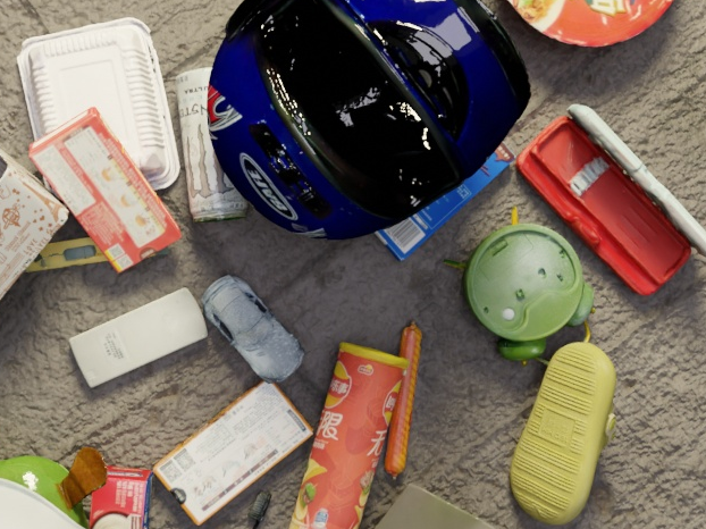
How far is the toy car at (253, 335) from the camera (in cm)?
104.2
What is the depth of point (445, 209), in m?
1.04
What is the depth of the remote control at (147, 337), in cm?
105.5
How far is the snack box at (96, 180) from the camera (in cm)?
99.5
